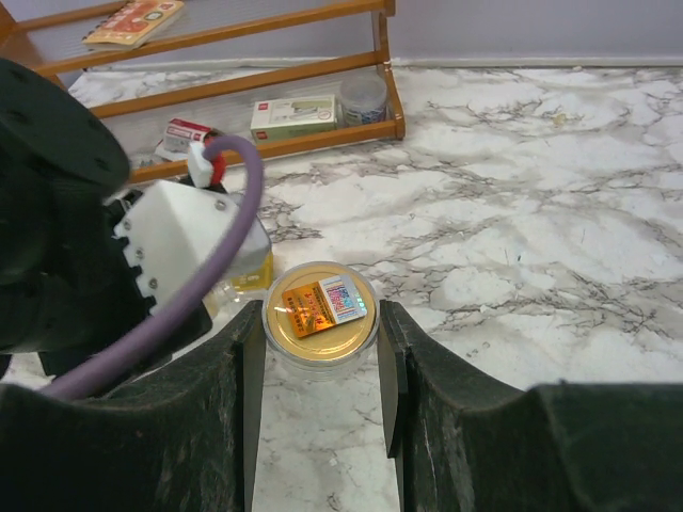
### Which one is closer to the lens, the surface at 467,380 or the surface at 407,495, in this image?
[A] the surface at 407,495 [B] the surface at 467,380
[B] the surface at 467,380

### How far away from the viewer does the surface at 654,143 sit?
[A] 0.858 meters [B] 0.484 meters
[B] 0.484 meters

### Which one is closer up, the surface at 428,401 or the surface at 427,101?
[A] the surface at 428,401 [B] the surface at 427,101
[A] the surface at 428,401

### Could you estimate how far the surface at 585,198 is from the camera?
[A] 0.207 meters [B] 0.094 meters [C] 0.453 meters
[C] 0.453 meters

### I want to know how far the surface at 58,346 is from the camera.
[A] 0.818 meters [B] 0.412 meters [C] 0.208 meters
[C] 0.208 meters

### I want to know how far the surface at 407,495 is from the surface at 654,143.
[A] 0.904 meters [B] 1.487 meters [C] 0.549 meters [D] 2.446 meters
[C] 0.549 meters

